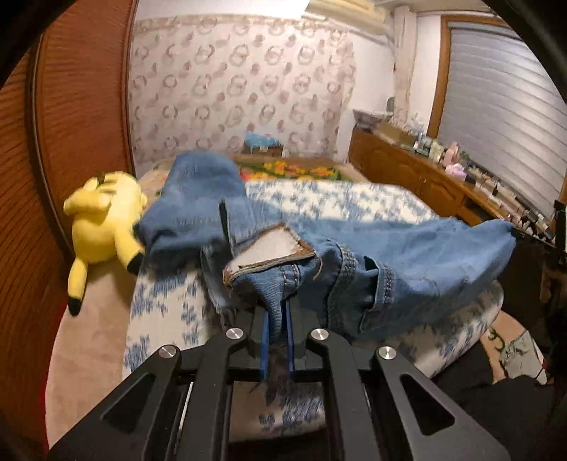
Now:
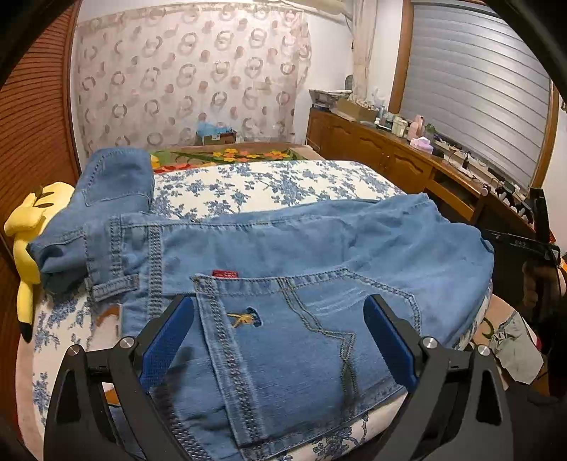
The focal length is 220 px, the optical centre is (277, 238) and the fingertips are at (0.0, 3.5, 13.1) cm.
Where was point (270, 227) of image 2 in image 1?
[352, 235]
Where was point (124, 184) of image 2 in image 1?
[222, 186]
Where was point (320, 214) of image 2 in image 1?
[382, 228]
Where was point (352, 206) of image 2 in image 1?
[401, 226]
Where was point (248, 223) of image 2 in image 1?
[338, 231]
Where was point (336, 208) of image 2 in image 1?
[391, 225]
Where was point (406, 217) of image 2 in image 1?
[439, 232]
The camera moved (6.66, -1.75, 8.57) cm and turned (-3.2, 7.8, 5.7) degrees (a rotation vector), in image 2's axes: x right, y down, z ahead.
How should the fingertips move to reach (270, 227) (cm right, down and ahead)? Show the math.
In image 1: (352, 235)
Lens distortion: too large to triangulate
Depth by eye ≈ 22.0 cm
Right of the camera = (x - centre x) * depth / focal length = (270 - 277) * 22.0 / 220 = -0.7 cm
Down from the camera = (y - centre y) * depth / focal length = (227 - 238) * 22.0 / 220 = -1.1 cm
From the fingertips = (right, down, depth) - fingertips = (-0.7, -1.1, 22.0) - (0.0, 3.5, 13.1) = (-0.7, -4.6, 8.9) cm
Between the fingers? no
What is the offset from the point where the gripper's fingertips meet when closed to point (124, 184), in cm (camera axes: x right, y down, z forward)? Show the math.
In image 1: (222, 186)
Lens distortion: too large to triangulate
Depth by eye ≈ 24.8 cm
Right of the camera ≈ -21.6 cm
Down from the camera ≈ -7.6 cm
From the fingertips = (right, down, depth) - fingertips = (-21.6, -7.6, 24.8) - (0.0, 3.5, 13.1) = (-21.6, -11.1, 11.7) cm
Between the fingers? no
